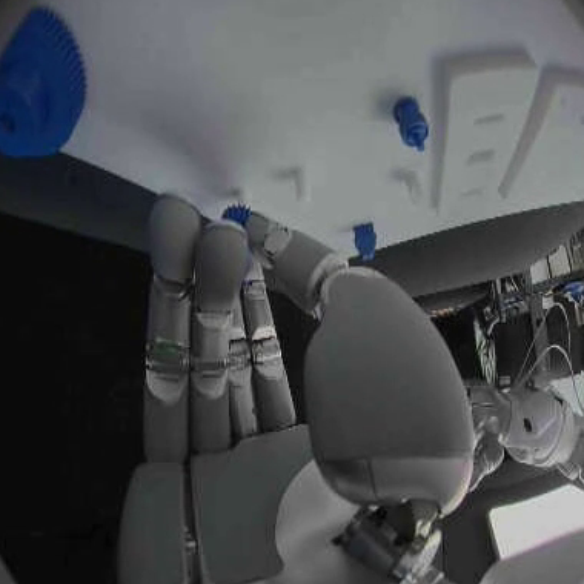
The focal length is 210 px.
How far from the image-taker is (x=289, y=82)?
0.070 meters

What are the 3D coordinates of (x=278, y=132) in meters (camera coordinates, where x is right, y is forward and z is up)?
(-0.007, 0.093, 0.064)

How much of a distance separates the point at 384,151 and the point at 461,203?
0.100m

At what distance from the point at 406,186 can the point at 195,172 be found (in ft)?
0.456

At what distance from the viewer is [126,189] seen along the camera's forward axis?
0.352 feet

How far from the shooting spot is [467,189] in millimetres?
115

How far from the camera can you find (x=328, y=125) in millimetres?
90

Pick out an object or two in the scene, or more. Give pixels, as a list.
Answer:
- board (271, 48)
- blue gear (31, 86)

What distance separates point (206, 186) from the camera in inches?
4.68

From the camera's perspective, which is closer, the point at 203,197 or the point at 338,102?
the point at 338,102

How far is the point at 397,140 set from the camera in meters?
0.096

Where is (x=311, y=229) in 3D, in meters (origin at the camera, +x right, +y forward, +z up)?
(0.017, 0.182, 0.045)

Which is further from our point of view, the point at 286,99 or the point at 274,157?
the point at 274,157

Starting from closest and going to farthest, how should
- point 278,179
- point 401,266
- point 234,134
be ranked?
point 234,134
point 278,179
point 401,266

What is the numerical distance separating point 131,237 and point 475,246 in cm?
43.3

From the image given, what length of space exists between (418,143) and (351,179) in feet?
0.180

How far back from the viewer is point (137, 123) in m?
0.069

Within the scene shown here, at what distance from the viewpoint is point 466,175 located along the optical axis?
102 millimetres
